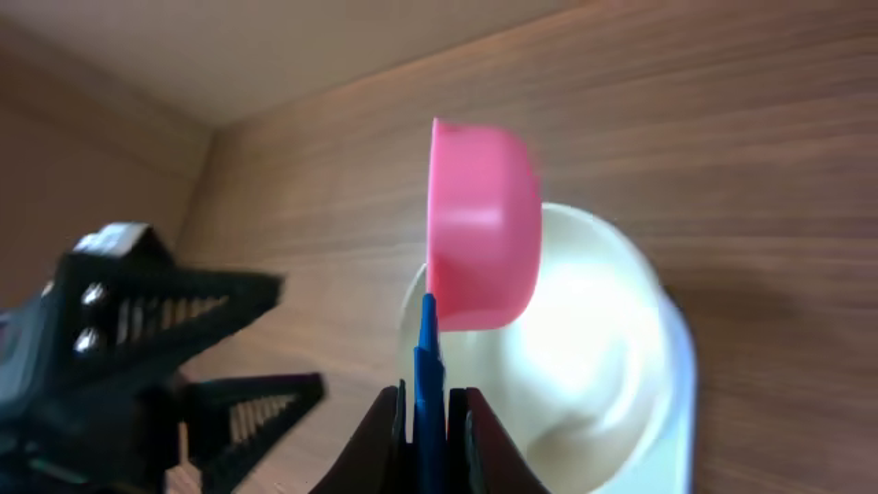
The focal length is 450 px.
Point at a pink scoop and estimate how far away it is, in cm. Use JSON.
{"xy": [483, 203], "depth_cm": 12.5}
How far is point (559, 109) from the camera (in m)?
0.399
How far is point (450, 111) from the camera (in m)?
0.483
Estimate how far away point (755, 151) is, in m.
0.295
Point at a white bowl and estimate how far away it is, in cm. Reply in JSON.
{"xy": [571, 371], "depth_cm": 28.9}
